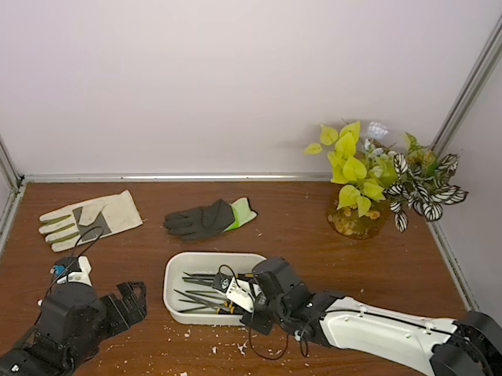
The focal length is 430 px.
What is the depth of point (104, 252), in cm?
109.4
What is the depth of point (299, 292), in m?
0.710
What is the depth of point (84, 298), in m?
0.567
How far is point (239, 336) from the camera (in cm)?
93.5
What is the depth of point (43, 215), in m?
1.160
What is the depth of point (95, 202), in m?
1.181
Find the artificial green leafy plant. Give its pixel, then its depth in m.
(361, 179), 0.946 m
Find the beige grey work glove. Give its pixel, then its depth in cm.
(83, 221), 113.7 cm
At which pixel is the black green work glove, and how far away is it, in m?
(209, 220), 1.127 m
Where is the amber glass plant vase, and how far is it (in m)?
(346, 221), 1.097 m
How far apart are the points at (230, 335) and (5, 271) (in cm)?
57.8
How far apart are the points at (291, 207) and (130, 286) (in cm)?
62.4
